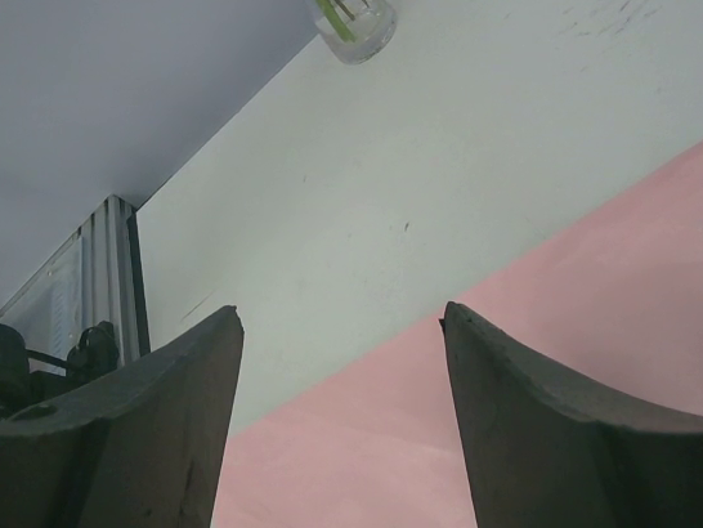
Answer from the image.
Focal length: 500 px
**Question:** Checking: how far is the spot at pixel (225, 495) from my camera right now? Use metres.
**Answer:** Approx. 0.346 m.

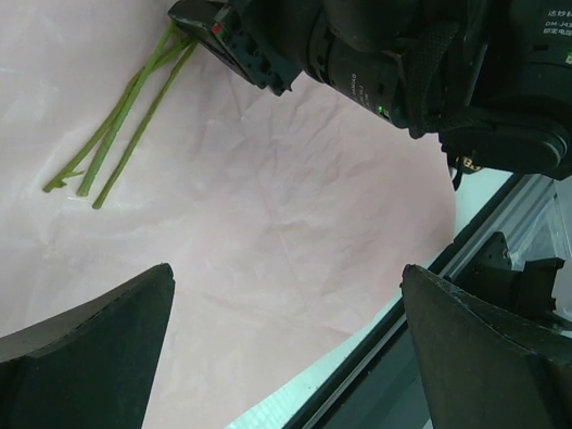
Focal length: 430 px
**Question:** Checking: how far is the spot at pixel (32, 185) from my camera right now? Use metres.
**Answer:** Approx. 0.279 m.

